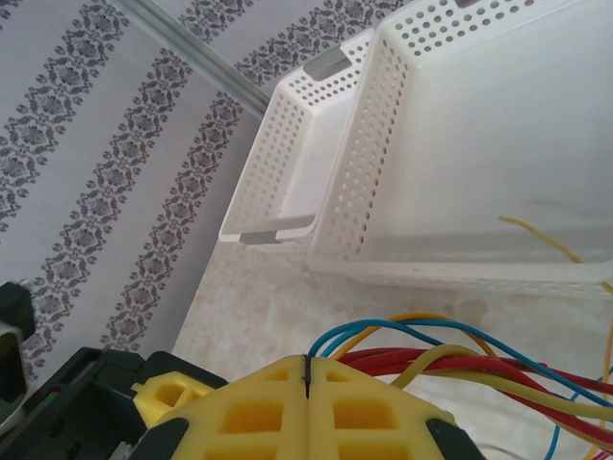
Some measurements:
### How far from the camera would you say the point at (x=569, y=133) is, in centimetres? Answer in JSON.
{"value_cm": 32.4}

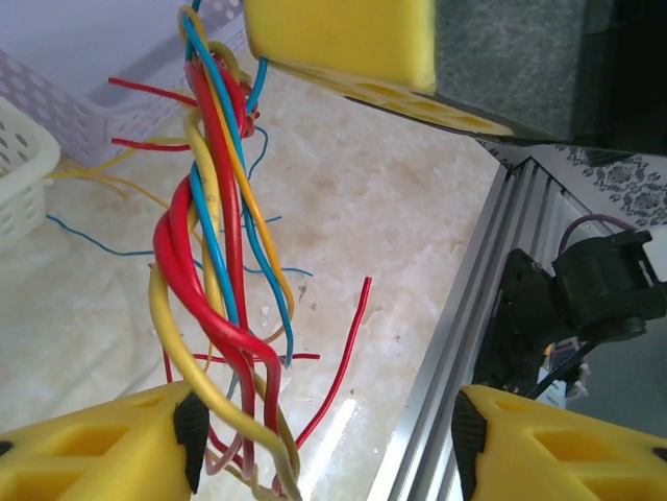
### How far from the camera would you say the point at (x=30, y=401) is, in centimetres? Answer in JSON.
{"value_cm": 23.5}

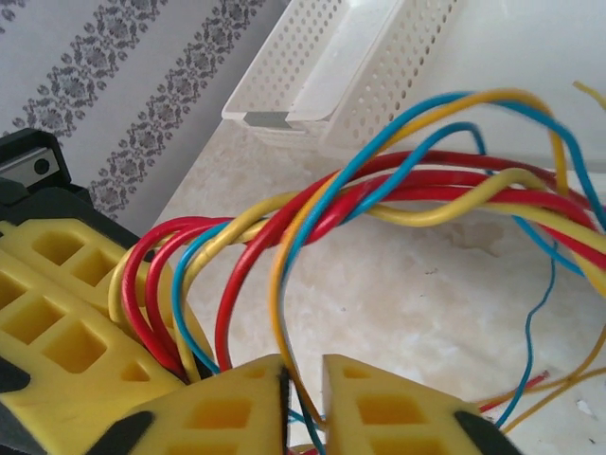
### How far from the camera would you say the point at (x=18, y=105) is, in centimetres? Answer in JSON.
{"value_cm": 53.9}

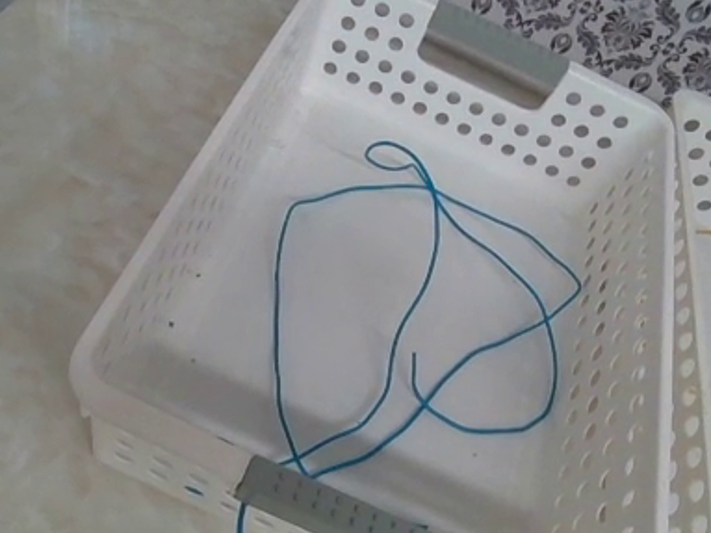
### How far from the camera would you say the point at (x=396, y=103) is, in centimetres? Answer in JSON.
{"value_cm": 44.9}

